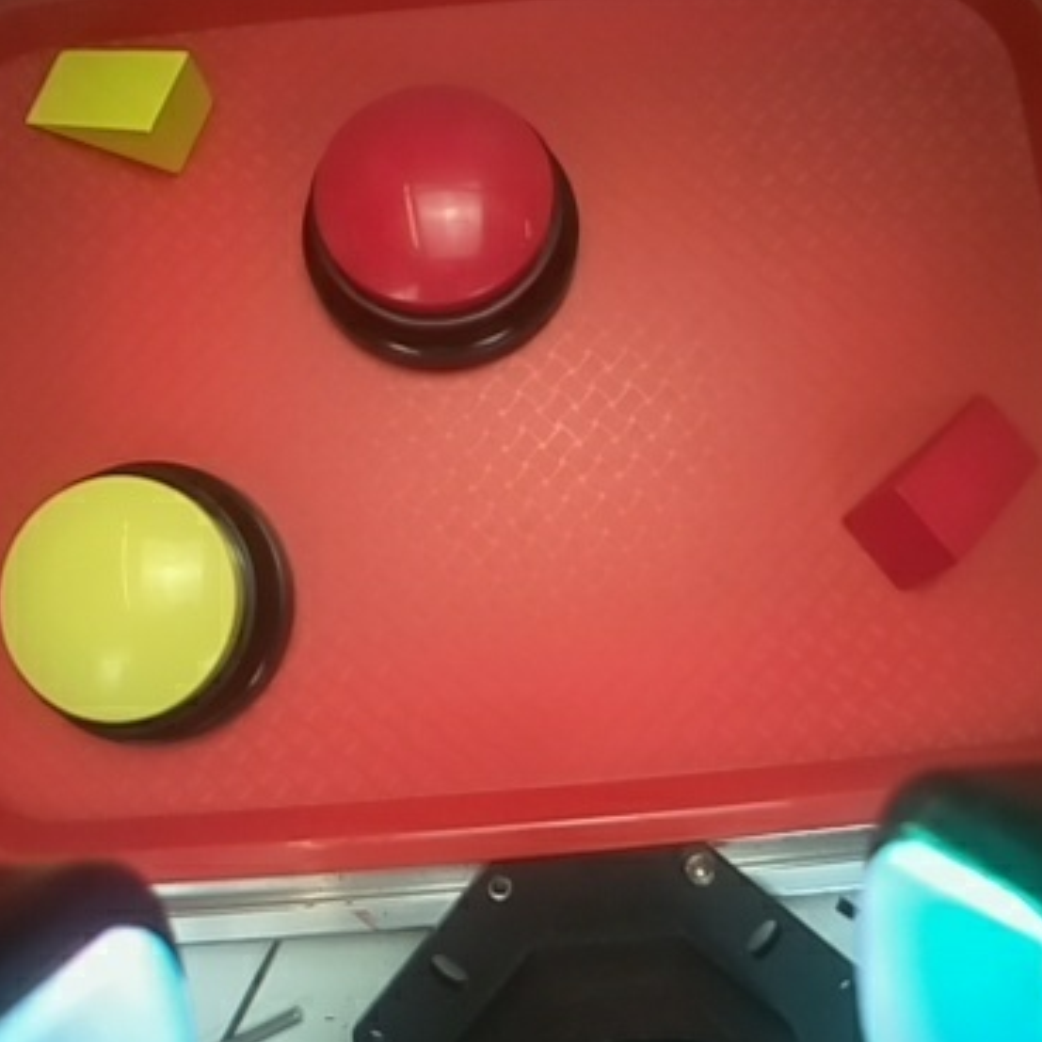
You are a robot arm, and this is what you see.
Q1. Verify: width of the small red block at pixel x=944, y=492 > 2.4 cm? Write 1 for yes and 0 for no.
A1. 1

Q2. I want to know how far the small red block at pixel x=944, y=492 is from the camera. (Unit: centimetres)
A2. 31 cm.

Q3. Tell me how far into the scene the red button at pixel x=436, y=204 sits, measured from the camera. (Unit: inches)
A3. The red button at pixel x=436, y=204 sits about 12 in away.

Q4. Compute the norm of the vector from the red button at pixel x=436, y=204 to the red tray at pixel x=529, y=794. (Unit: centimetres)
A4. It's about 20 cm.

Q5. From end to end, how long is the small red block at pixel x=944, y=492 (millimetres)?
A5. Estimated 68 mm.

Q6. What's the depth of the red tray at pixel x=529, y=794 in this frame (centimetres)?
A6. Its depth is about 32 cm.

